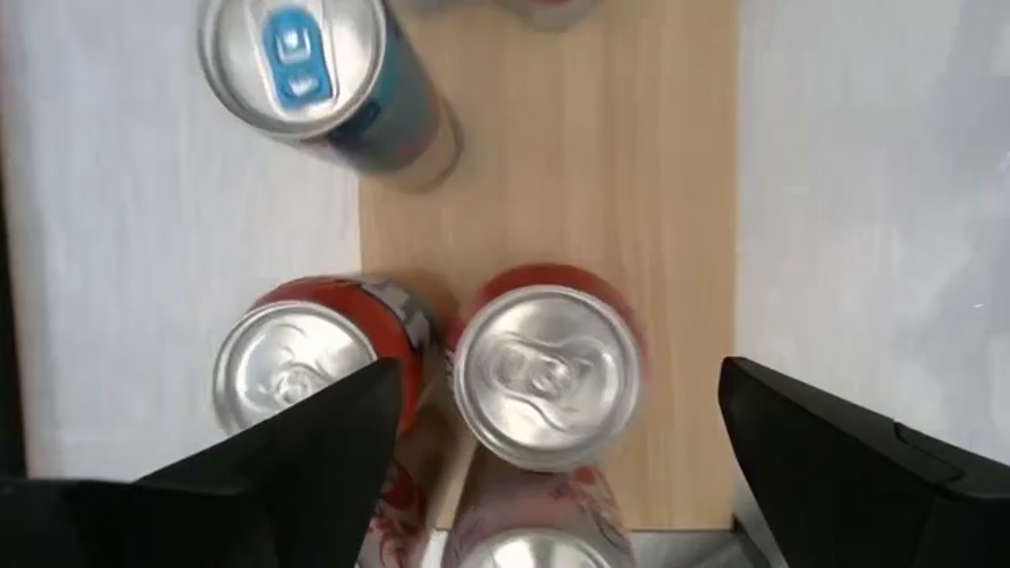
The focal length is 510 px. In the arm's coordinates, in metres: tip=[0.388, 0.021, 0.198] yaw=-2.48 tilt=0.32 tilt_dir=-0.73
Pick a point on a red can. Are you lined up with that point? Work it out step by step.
Red can: at (545, 346)
Where the gripper would land: (553, 352)
Error right in the picture ≈ -0.002 m
Error up in the picture ≈ 0.002 m
Picture right, in the arm's axes = (cos(yaw), sin(yaw)) = (cos(-2.48), sin(-2.48)) = (-0.789, -0.614)
Picture up, in the arm's axes = (-sin(yaw), cos(yaw)) = (0.614, -0.789)
Move = error right × picture right + error up × picture up = -0.002 × (-0.789, -0.614) + 0.002 × (0.614, -0.789) = (0.003, 0.000) m
Target = tip + move = (0.388, 0.021) + (0.003, 0.000) = (0.391, 0.021) m
Length of the move = √(0.003² + 0.000²) = 0.003 m
Lined up (within 0.02 m)? 0.003 < 0.02, so yes
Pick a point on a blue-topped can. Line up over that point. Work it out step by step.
Blue-topped can: at (313, 70)
Where the gripper would land: (553, 352)
Error right in the picture ≈ -0.061 m
Error up in the picture ≈ 0.076 m
Picture right, in the arm's axes = (cos(yaw), sin(yaw)) = (cos(-2.48), sin(-2.48)) = (-0.789, -0.614)
Picture up, in the arm's axes = (-sin(yaw), cos(yaw)) = (0.614, -0.789)
Move = error right × picture right + error up × picture up = -0.061 × (-0.789, -0.614) + 0.076 × (0.614, -0.789) = (0.095, -0.023) m
Target = tip + move = (0.388, 0.021) + (0.095, -0.023) = (0.483, -0.002) m
Length of the move = √(0.095² + (-0.023)²) = 0.098 m
Lined up already (within 0.02 m)? 0.098 ≥ 0.02, so no
